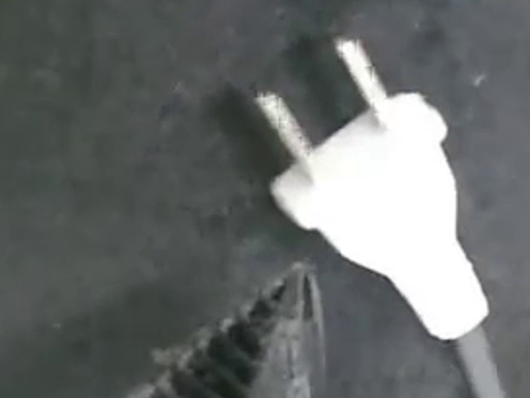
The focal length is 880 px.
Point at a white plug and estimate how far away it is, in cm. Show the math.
Position in the image: (375, 186)
Edge pixels: (336, 249), (444, 123)
Size in the image = sqrt((444 - 336)**2 + (249 - 123)**2) = 166 px
Physical size ~ 2.5 cm
Distance from the camera = focal length * physical size / size in the image = 880 * 2.5 / 166 = 13.3 cm
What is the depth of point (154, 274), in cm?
13.0
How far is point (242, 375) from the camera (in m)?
0.105
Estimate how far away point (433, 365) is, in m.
0.160
